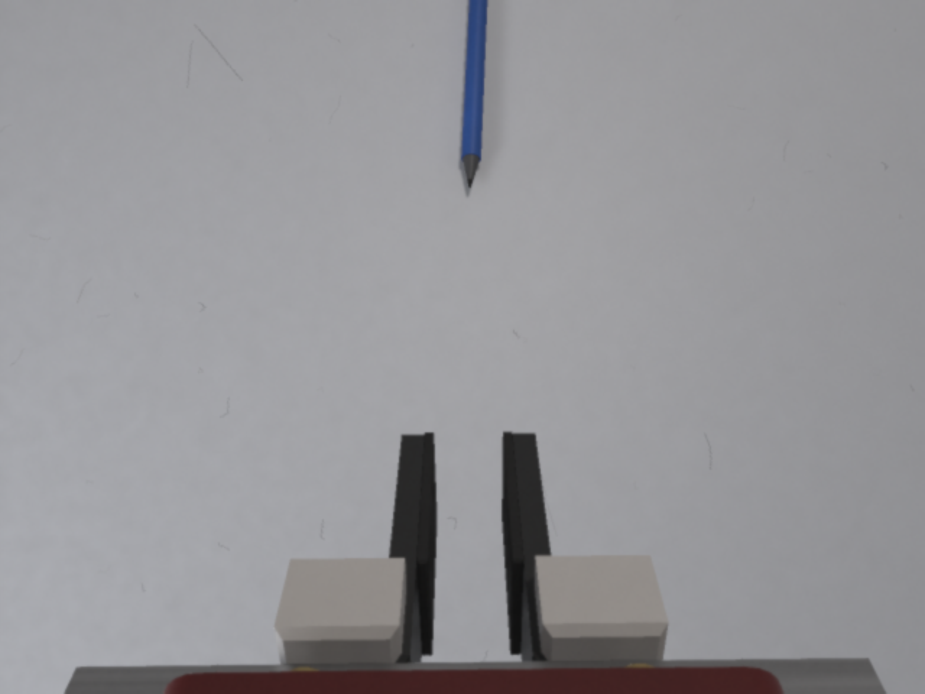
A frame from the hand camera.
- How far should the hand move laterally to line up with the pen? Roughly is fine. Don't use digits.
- Right: four millimetres
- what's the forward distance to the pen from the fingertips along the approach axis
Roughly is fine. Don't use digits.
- Two hundred fifty-one millimetres
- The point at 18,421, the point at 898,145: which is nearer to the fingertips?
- The point at 18,421
